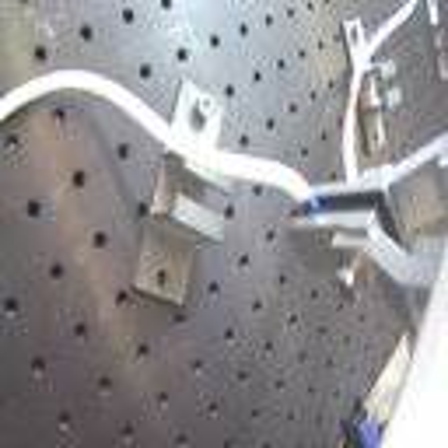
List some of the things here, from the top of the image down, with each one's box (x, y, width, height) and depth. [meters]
1. metal bracket: [343, 18, 59, 136]; 0.297 m
2. metal bracket: [133, 80, 98, 224]; 0.168 m

